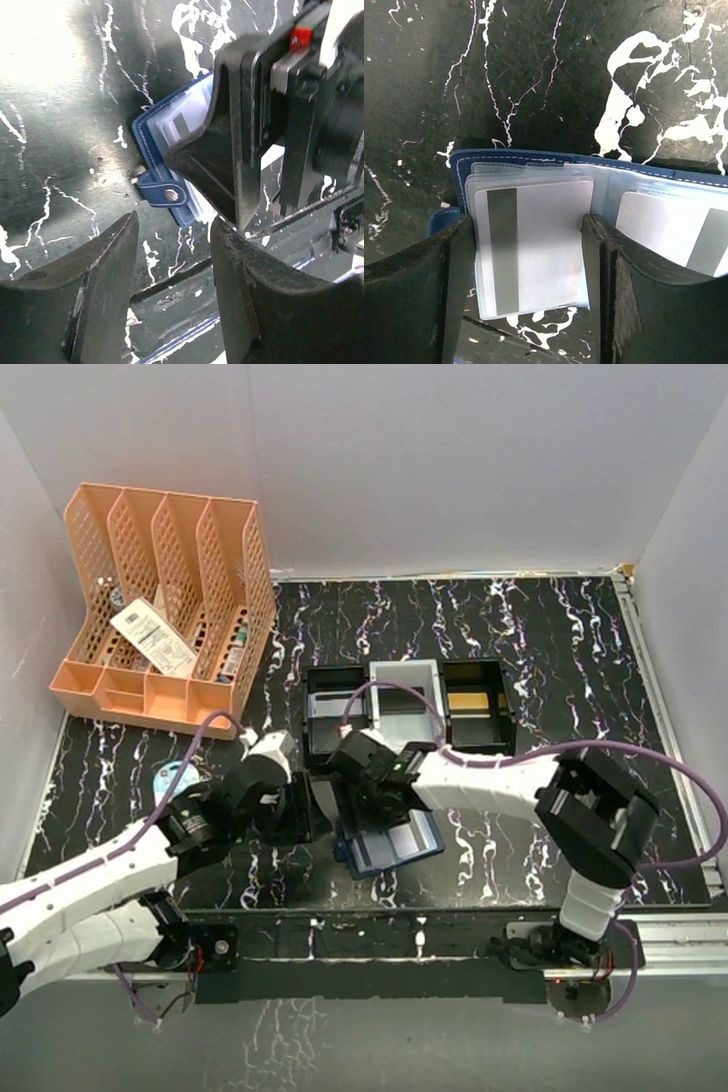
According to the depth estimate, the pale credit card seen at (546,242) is 5.8in from the camera.
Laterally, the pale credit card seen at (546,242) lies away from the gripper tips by 0.3in to the right.
